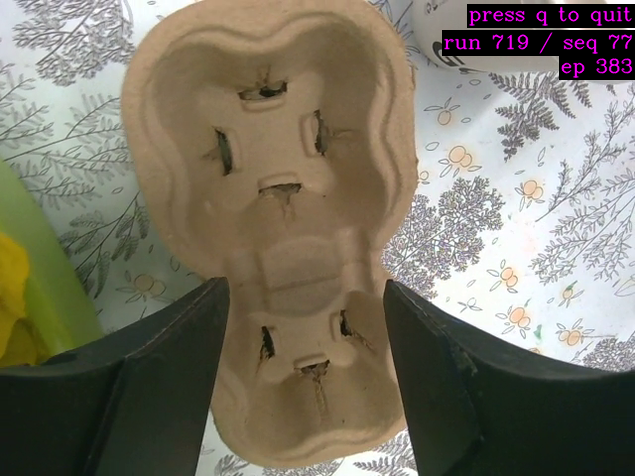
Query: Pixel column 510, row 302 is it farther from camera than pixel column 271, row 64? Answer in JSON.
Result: {"result": true}
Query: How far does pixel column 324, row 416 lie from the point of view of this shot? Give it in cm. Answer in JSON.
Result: {"result_cm": 20.9}
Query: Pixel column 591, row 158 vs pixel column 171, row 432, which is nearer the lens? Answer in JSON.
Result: {"result": "pixel column 171, row 432"}
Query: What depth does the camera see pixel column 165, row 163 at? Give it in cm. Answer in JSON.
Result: {"result_cm": 14.1}
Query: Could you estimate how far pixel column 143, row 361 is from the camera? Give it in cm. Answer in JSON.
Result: {"result_cm": 7.6}
